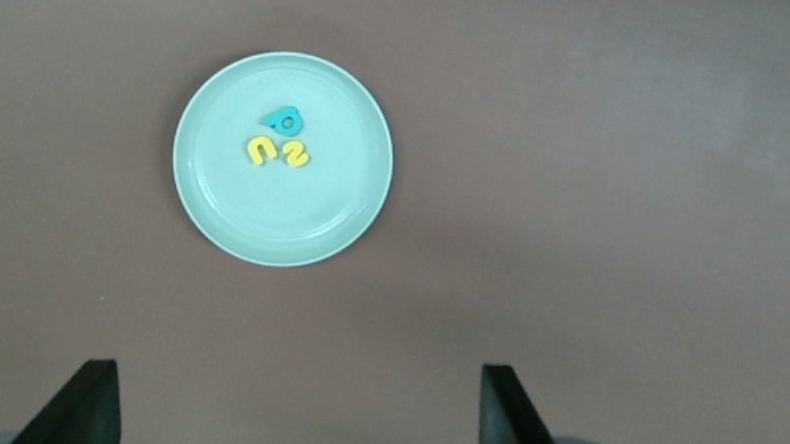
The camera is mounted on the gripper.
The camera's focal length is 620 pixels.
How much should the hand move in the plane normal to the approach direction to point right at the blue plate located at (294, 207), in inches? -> 1.3 to the left, then 1.6 down
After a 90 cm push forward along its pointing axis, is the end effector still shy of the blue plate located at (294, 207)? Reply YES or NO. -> NO
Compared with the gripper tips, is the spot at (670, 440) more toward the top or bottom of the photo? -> bottom
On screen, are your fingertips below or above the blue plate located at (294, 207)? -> below
